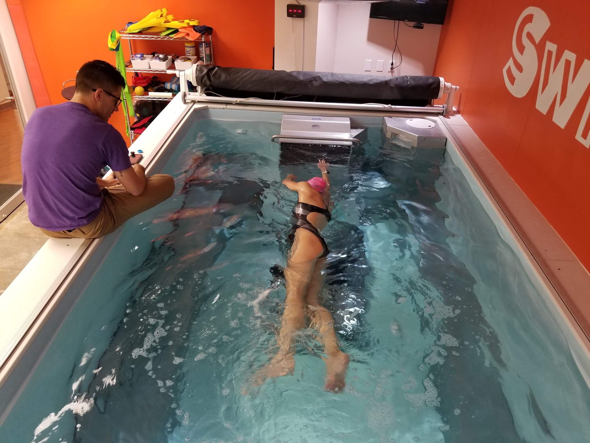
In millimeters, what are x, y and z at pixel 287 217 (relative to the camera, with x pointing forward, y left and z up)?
(2453, 41, 24)

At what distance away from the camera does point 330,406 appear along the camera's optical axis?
149 centimetres

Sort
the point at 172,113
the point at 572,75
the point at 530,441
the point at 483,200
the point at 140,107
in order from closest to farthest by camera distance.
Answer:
1. the point at 530,441
2. the point at 572,75
3. the point at 483,200
4. the point at 172,113
5. the point at 140,107

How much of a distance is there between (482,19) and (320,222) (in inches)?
88.2

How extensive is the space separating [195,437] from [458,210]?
1.87 metres

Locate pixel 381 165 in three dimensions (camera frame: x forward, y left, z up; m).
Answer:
(3.03, -0.61, 0.39)

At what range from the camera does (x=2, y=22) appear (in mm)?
4371

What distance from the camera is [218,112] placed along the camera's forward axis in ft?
11.2

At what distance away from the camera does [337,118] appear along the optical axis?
3297mm

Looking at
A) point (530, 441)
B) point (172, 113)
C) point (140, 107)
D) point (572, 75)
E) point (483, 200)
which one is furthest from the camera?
point (140, 107)

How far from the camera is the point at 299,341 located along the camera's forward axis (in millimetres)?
1648

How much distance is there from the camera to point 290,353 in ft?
5.28

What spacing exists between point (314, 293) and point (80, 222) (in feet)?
3.32

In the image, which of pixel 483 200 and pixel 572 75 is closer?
pixel 572 75

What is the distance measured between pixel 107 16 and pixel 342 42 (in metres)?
2.47

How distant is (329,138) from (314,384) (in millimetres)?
1977

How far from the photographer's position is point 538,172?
2.24m

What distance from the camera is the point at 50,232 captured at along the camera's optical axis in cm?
175

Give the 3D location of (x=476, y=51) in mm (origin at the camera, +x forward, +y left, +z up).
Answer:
(3340, -1414, 1323)

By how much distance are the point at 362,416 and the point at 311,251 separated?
785mm

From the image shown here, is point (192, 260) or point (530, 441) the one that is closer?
point (530, 441)

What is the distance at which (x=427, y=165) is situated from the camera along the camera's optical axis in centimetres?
303

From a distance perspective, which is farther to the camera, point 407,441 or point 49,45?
point 49,45
